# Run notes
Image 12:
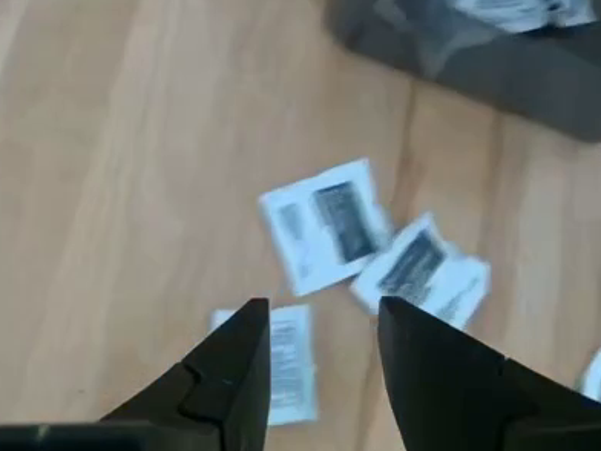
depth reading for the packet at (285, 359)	213 mm
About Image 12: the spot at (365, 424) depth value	218 mm
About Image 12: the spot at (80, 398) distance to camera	192 mm
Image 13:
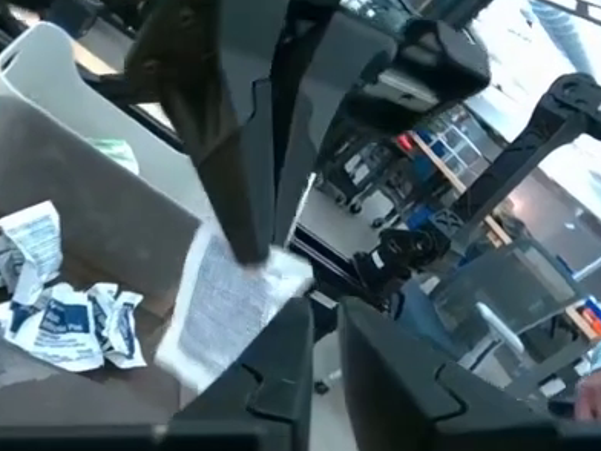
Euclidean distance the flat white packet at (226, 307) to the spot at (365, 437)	65 mm
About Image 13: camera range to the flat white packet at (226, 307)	141 mm
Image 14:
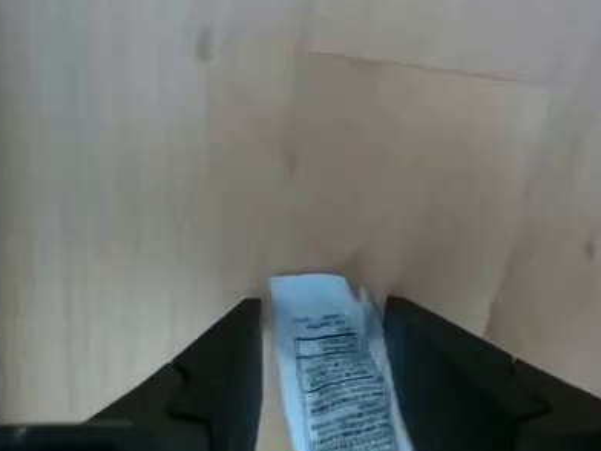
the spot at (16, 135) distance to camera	91 mm
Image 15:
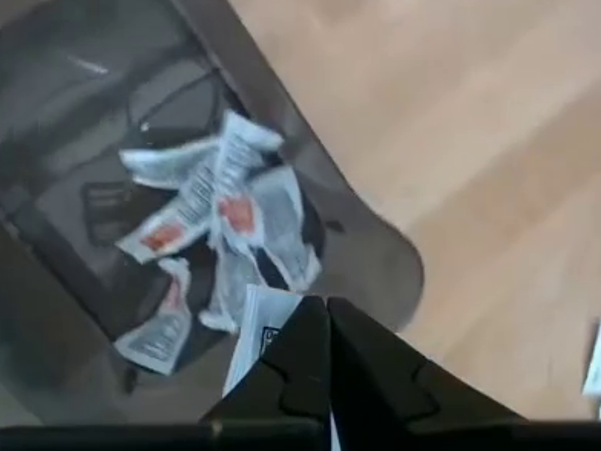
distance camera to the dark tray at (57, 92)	215 mm
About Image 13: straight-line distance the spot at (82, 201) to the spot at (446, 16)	400 mm
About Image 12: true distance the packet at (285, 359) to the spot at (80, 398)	85 mm
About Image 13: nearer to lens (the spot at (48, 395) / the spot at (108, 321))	the spot at (48, 395)
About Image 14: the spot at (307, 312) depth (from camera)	102 mm
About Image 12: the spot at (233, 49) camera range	238 mm
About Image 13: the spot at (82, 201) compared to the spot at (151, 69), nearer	the spot at (151, 69)
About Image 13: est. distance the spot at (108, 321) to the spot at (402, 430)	249 mm
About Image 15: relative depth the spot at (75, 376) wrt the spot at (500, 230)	-53 mm
